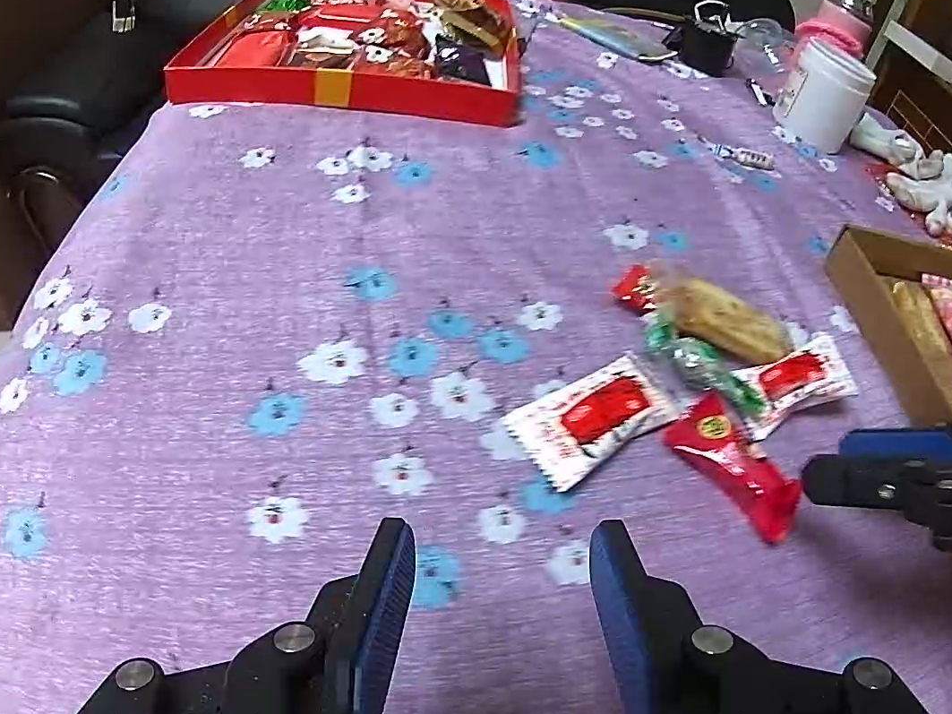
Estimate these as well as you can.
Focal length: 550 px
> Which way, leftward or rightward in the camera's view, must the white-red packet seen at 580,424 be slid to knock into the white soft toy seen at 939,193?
rightward
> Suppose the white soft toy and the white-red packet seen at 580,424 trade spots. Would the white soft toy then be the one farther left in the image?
yes
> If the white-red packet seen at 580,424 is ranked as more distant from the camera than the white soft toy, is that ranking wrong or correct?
wrong
